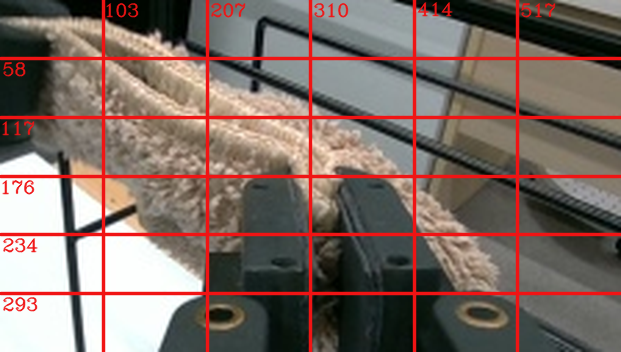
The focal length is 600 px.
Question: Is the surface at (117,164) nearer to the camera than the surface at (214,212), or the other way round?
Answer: The surface at (214,212) is in front.

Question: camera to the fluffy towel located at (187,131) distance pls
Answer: 11.8cm or so.

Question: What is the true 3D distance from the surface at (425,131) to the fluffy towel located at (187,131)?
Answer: That's roughly 141.7cm.

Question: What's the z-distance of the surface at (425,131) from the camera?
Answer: It's roughly 149.9cm from the lens.

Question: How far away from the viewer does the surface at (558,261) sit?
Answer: 162.7cm from the camera.

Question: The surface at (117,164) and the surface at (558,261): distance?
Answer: Around 165.2cm.

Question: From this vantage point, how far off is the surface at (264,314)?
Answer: I'd estimate 6.8cm.

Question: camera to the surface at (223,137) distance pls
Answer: Roughly 11.6cm from the viewpoint.

